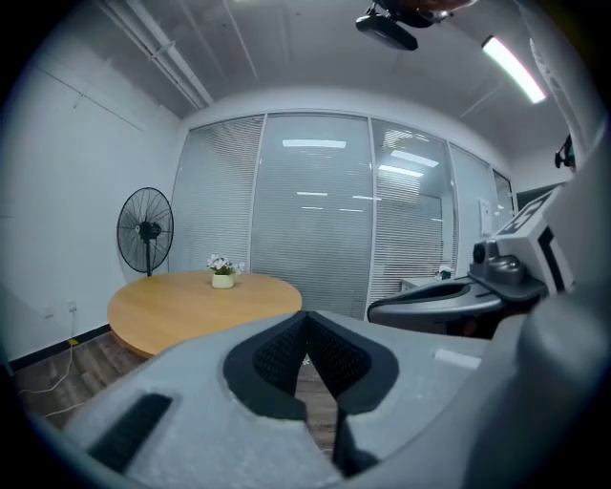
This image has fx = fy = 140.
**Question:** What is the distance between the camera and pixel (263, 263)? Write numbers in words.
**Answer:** One hundred twenty-six centimetres.

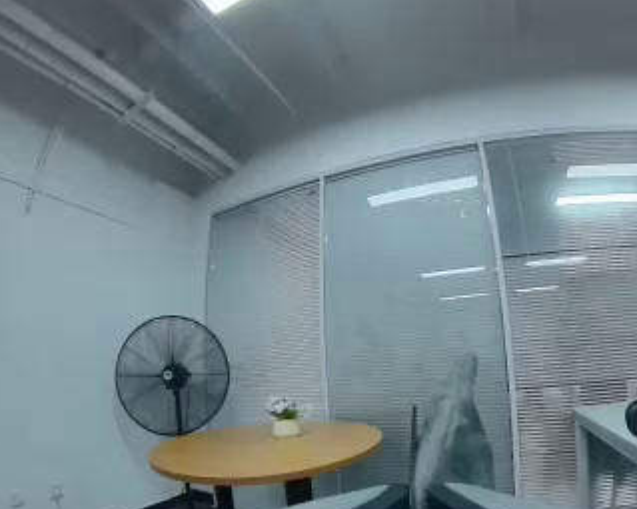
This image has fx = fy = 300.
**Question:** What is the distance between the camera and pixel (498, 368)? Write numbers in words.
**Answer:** One hundred twenty-nine centimetres.

